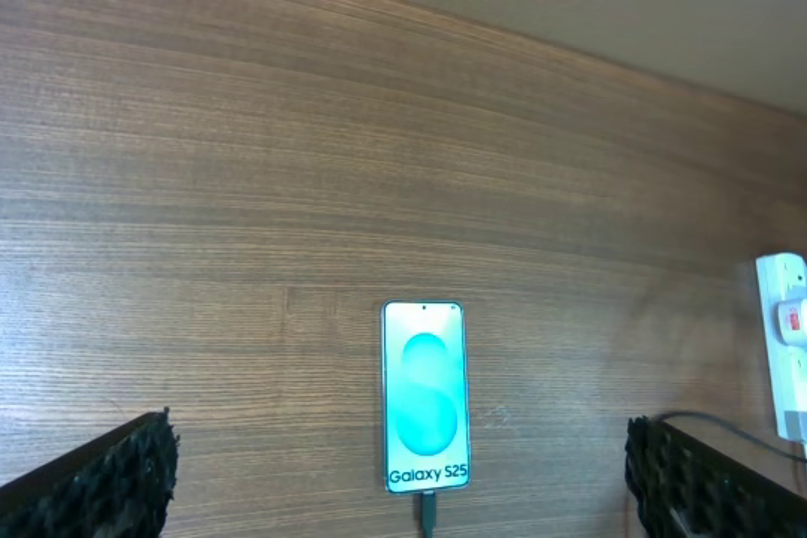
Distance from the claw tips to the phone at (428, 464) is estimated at 300 mm.
